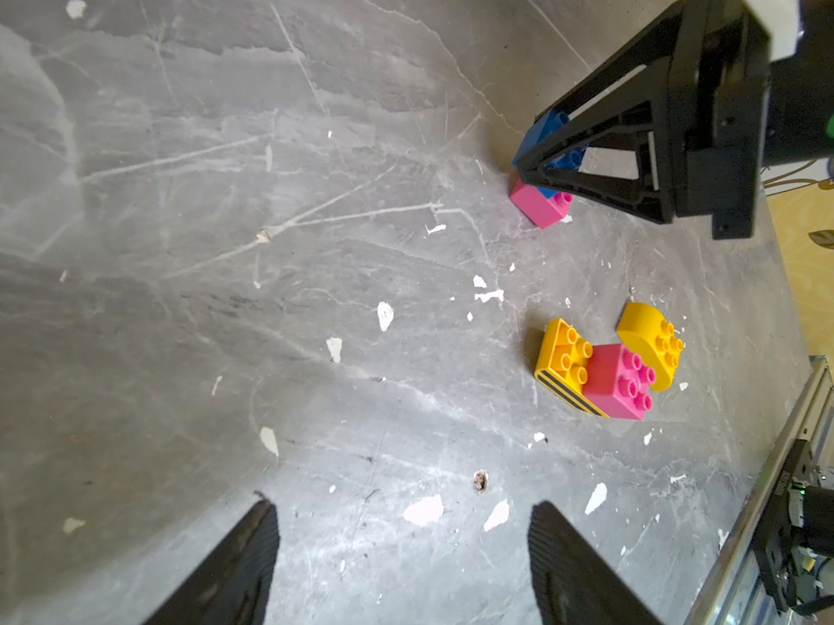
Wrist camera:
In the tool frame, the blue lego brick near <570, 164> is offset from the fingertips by 9.3 cm to the right, 6.8 cm up and 14.8 cm forward.
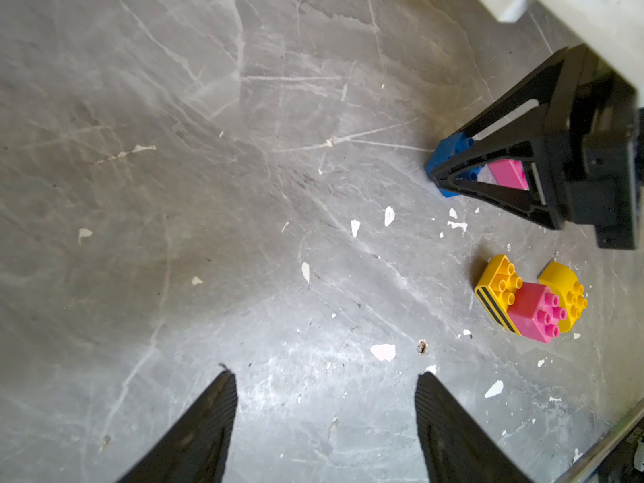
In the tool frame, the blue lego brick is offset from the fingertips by 9.2 cm to the right, 5.6 cm up and 13.1 cm forward.
